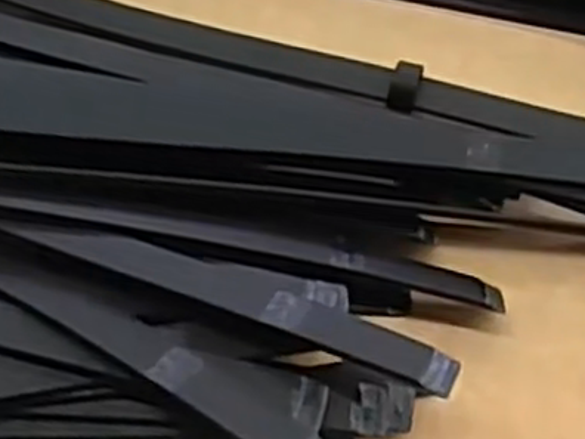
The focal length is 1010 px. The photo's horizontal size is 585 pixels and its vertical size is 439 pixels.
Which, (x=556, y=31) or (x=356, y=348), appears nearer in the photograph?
(x=356, y=348)

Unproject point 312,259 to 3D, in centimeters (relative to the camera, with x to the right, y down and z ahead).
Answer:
(0.7, 1.3, 32.8)

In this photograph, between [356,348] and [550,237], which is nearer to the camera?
[356,348]

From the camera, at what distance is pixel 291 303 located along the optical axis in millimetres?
304

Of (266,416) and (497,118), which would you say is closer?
(266,416)

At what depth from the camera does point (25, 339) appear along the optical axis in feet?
1.02

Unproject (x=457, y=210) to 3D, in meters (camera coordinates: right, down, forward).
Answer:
(0.058, -0.003, 0.355)

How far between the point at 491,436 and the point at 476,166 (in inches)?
3.55

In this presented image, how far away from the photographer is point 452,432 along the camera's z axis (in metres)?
0.32

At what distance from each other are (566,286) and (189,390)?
0.448ft

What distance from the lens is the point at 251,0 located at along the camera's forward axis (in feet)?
1.35

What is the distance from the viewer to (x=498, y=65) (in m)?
0.40

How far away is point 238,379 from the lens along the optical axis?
0.969ft

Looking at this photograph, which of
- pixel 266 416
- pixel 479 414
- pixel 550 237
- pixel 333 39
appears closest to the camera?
pixel 266 416

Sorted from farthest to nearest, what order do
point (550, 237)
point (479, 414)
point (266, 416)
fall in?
point (550, 237)
point (479, 414)
point (266, 416)

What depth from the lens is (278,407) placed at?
292 mm

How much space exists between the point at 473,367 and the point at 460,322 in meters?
0.02

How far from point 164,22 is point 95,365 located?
156 mm

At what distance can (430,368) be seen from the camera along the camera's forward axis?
0.942 feet

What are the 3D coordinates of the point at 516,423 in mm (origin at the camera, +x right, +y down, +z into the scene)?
(71, 64, 319)

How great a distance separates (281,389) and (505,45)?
0.601 feet

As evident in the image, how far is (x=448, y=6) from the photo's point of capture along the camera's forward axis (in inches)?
16.35

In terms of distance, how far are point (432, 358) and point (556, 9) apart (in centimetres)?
19.0
